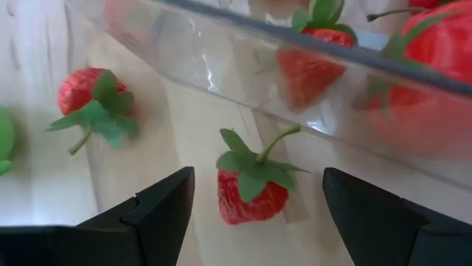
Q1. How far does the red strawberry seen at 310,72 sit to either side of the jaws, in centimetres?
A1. 2.3cm to the right.

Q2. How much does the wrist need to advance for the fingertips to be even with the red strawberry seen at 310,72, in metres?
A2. 0.015m.

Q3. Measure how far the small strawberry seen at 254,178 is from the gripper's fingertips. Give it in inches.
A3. 0.8in.

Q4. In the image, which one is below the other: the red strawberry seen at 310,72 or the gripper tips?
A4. The gripper tips.

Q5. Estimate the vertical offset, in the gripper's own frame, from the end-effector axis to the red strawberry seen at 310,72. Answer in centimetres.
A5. 4.5cm up.

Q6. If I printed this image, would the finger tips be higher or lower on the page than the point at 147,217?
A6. Higher.

